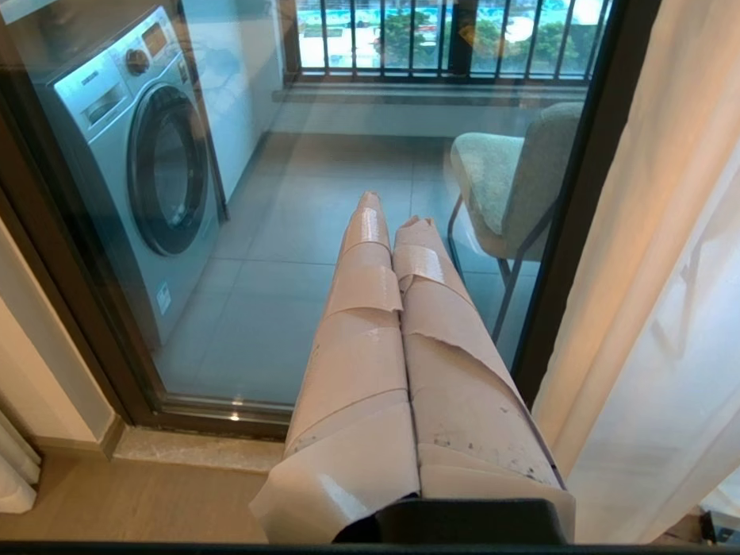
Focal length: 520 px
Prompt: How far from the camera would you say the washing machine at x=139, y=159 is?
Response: approximately 84.0 cm

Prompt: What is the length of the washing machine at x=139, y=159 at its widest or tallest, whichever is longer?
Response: approximately 45.0 cm

